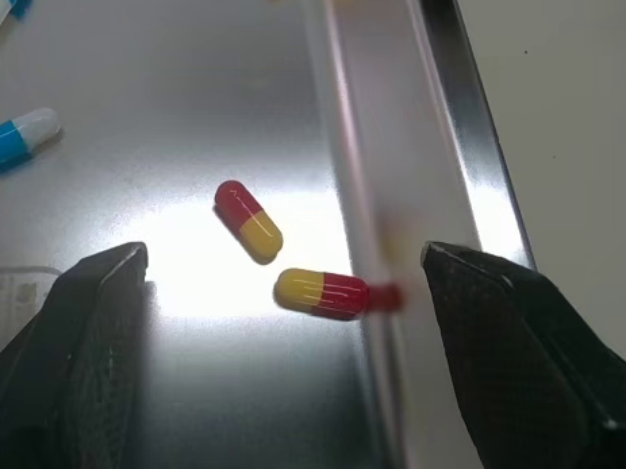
Report the depth value at the red-and-yellow capsule at 327,295. Reply in plain English.
Its depth is about 4.4 inches.
